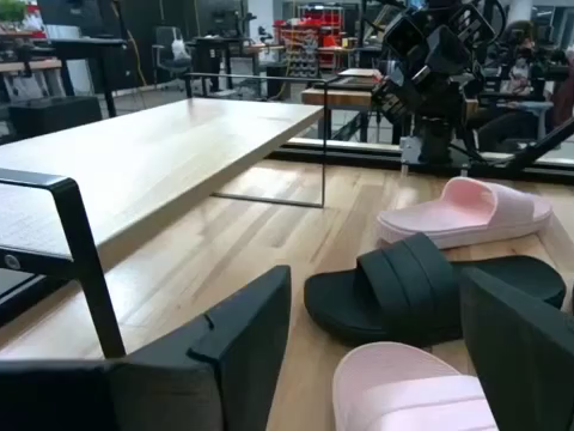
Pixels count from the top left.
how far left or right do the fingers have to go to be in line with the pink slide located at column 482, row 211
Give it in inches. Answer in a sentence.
With respect to the gripper tips, the lateral displacement of the pink slide located at column 482, row 211 is 6 inches to the right.

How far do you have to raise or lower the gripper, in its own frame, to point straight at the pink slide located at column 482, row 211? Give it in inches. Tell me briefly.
Move the gripper 4 inches down.

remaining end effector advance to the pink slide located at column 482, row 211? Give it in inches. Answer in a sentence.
Ignoring sideways offset, the pink slide located at column 482, row 211 is ahead of the fingertips along the approach axis by 15 inches.

